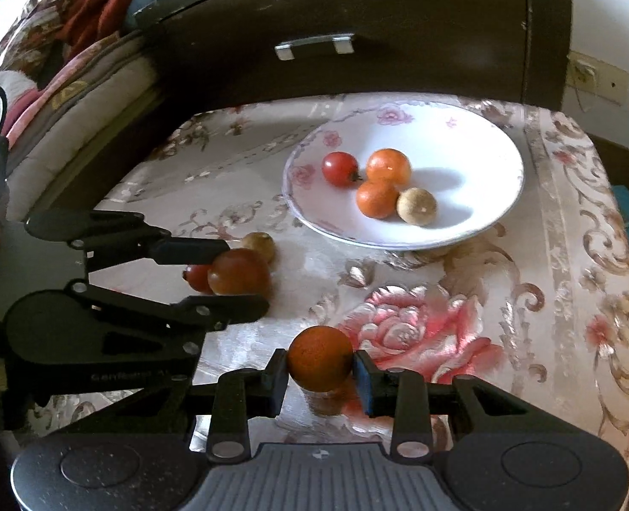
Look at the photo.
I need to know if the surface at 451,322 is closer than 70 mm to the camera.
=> no
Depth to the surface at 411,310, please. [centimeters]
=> 18.2 cm
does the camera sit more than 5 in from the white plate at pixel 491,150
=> yes
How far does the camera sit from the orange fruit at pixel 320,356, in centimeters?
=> 13.3 cm
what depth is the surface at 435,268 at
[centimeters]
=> 19.5 cm
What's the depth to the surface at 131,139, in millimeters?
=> 408 mm
